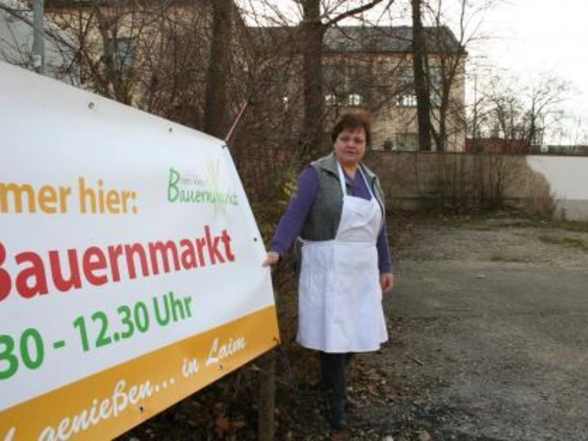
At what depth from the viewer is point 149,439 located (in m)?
3.55

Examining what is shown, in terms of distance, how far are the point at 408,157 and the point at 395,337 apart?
1443 cm

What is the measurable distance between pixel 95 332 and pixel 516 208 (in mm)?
19640

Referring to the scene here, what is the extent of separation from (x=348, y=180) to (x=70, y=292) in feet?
7.45

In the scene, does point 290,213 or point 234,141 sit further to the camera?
point 234,141

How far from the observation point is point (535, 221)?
17.8 m

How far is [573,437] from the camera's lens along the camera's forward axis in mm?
3887

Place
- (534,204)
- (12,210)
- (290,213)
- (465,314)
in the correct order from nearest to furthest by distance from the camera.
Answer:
1. (12,210)
2. (290,213)
3. (465,314)
4. (534,204)

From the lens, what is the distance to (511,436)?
12.8 feet

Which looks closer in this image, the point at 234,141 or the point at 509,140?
the point at 234,141

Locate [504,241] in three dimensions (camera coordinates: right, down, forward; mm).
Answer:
(4468, 447, 13914)

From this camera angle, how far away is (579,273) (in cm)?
988

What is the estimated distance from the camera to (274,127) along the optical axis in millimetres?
5117

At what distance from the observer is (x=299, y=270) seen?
4.12 metres

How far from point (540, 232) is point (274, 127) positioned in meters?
12.0

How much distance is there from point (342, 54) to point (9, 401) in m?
7.12

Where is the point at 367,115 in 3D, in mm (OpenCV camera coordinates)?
(478, -681, 4246)

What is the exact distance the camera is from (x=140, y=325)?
7.03 ft

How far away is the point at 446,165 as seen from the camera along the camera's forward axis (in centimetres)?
1995

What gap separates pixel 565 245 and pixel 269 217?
10.3 metres

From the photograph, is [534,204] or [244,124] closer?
[244,124]

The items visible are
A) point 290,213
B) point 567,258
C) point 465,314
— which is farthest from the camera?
point 567,258

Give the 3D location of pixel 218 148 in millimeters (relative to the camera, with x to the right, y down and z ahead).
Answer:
(-352, -335, 3065)
